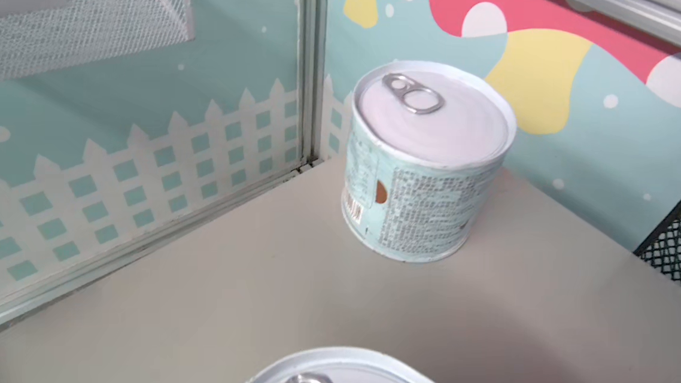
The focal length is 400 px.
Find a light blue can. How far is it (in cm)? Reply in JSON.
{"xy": [423, 167], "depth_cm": 16.2}
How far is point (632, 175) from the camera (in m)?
0.384
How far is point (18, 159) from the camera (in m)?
0.509
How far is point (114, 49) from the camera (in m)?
0.363
